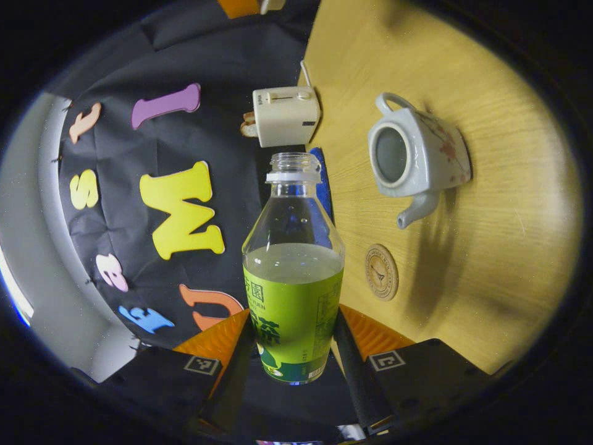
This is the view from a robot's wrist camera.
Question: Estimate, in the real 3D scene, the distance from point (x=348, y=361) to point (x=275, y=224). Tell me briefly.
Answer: Just about 8.9 centimetres.

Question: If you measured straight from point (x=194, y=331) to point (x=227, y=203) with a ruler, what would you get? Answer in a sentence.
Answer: I get 67.4 centimetres.

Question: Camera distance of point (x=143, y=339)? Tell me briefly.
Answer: Roughly 65.8 centimetres from the viewpoint.

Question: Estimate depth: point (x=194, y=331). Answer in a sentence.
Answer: The camera is 67.6 centimetres from point (x=194, y=331).

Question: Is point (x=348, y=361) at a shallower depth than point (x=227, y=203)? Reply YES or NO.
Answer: YES.

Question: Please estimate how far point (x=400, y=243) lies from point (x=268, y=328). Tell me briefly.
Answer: Looks like 20.1 centimetres.

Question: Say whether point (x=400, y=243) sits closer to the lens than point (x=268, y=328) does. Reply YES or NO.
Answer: NO.

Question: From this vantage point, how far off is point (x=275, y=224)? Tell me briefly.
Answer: Approximately 9.9 centimetres.

